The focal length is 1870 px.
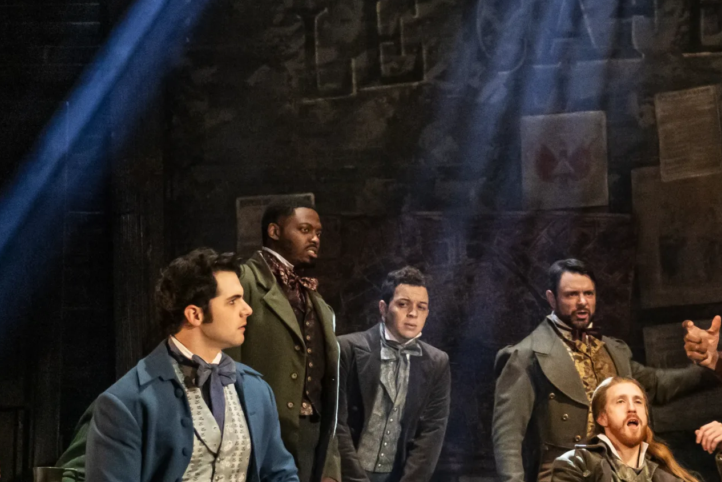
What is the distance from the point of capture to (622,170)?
8.17 m

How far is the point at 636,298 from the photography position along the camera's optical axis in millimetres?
8142

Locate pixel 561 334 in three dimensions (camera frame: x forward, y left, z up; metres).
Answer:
(7.50, -0.80, -0.38)

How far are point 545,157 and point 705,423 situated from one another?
4.41ft

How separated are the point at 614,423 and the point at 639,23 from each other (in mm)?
2560

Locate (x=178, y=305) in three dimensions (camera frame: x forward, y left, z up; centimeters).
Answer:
(526, 51, -18)

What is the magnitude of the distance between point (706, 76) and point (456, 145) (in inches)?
44.1

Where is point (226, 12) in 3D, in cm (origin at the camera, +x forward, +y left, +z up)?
(846, 60, 102)

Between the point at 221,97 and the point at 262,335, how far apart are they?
2.03m

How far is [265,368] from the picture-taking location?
6.64 meters

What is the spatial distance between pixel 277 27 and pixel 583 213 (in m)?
1.60

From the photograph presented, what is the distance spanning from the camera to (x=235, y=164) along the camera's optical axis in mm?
8359

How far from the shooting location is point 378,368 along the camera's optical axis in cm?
758

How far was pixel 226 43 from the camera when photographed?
27.7ft

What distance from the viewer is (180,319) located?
527 cm

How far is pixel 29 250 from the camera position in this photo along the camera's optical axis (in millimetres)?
8256

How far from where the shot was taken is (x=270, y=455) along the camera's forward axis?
5274 mm

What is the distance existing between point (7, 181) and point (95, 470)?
3.53m
